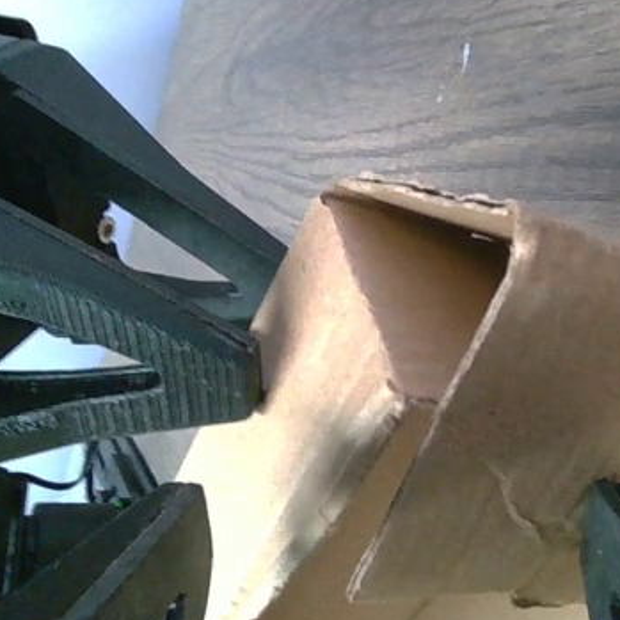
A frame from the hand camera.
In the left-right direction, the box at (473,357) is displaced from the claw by 0.8cm to the right.
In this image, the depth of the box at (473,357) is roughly 7.5cm.
